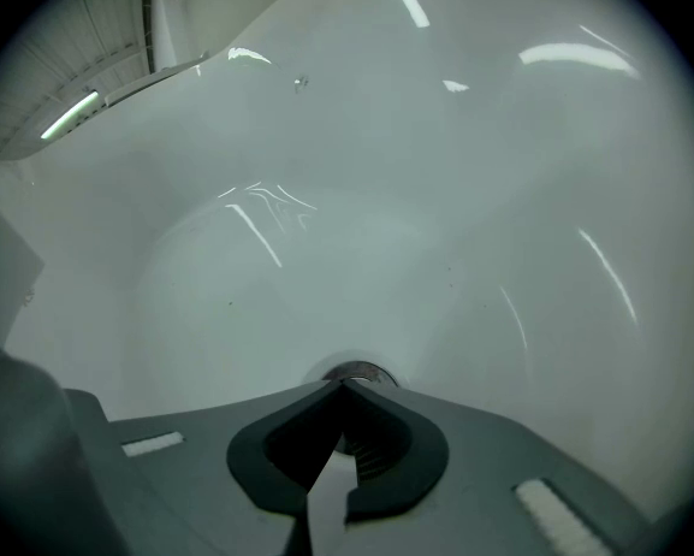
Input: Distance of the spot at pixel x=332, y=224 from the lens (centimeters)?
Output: Approximately 26.0 centimeters.
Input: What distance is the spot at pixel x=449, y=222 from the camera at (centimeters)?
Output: Roughly 18.0 centimeters from the viewpoint.
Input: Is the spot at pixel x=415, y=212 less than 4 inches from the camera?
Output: no
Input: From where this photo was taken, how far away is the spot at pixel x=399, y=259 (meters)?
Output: Around 0.205 meters.
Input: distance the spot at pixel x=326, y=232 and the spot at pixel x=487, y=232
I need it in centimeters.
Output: approx 19.6 centimeters
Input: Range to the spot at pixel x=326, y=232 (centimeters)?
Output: Somewhere near 25.4 centimeters.
